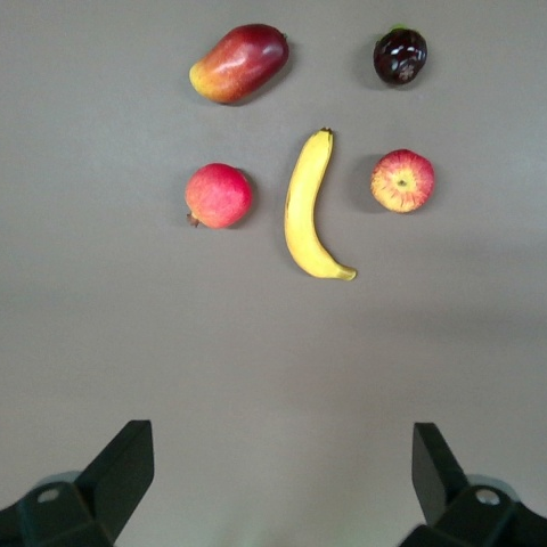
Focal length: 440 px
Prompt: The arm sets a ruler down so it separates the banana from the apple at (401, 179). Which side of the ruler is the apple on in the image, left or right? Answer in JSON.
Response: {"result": "right"}

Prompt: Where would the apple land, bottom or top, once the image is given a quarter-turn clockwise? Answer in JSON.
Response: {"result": "bottom"}

